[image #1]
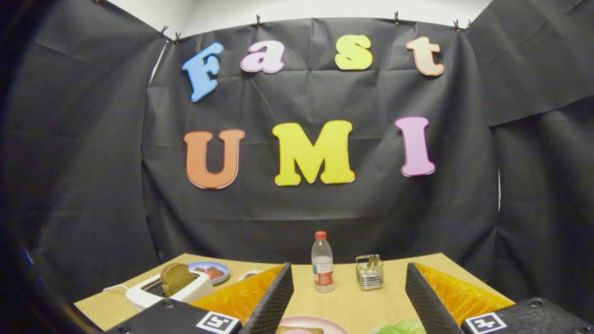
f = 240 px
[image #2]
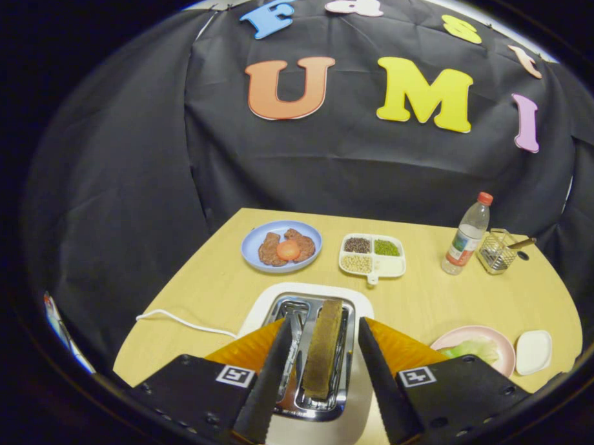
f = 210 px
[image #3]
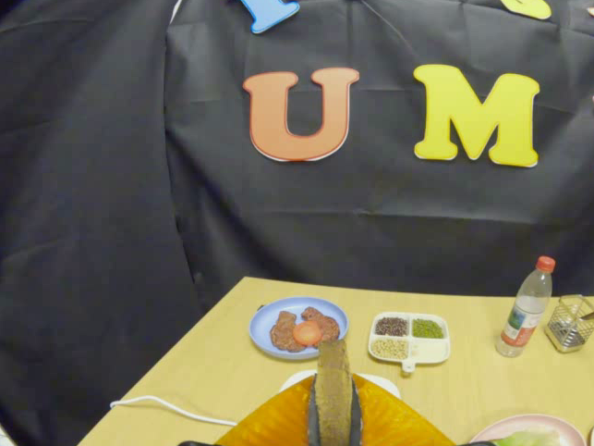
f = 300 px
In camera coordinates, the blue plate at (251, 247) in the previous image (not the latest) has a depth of 0.517 m.
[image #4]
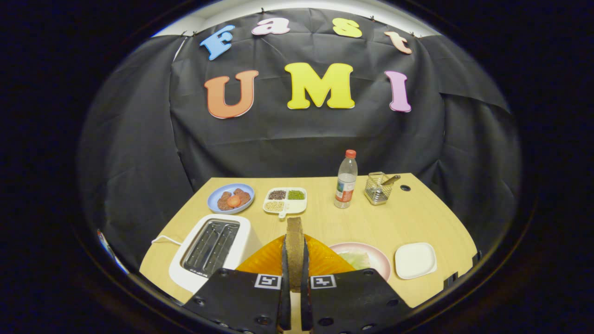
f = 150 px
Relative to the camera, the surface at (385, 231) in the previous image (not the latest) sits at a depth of 0.796 m.
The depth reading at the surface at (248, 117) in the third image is 0.801 m.
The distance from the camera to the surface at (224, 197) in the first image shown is 1.073 m.
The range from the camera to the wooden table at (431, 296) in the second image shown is 0.353 m.
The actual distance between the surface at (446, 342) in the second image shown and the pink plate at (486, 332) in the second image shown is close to 0.091 m.
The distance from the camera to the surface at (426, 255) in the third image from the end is 0.476 m.
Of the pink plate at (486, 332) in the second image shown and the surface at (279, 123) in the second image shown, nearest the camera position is the pink plate at (486, 332) in the second image shown.
